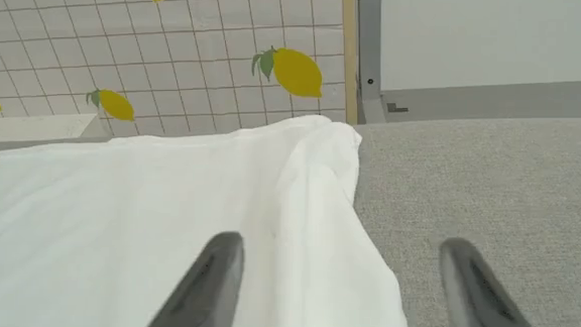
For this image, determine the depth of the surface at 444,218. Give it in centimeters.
27.9
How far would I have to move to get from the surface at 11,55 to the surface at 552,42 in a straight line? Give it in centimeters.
101.2
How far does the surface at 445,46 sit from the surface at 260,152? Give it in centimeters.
77.1
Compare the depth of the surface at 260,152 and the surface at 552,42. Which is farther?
surface at 552,42
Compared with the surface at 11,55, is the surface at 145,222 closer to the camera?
yes
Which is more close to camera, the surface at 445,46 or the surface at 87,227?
surface at 87,227
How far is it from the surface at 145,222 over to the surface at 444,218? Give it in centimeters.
17.2
